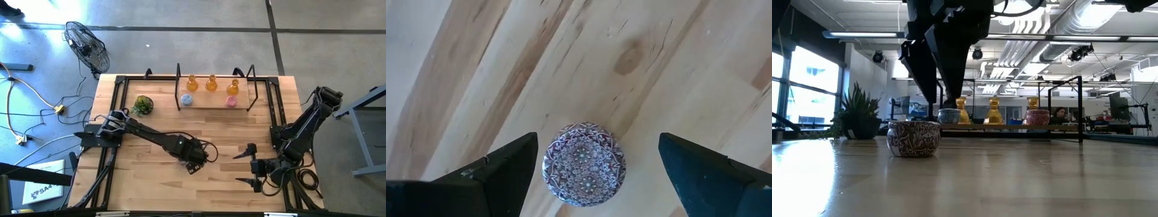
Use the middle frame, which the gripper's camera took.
<question>How far left or right, up or down, and forward or back must the fingertips move to reach the lilac patterned holder seen at x=583, y=163 in millimeters?</question>
<answer>left: 7 millimetres / down: 30 millimetres / forward: 24 millimetres</answer>
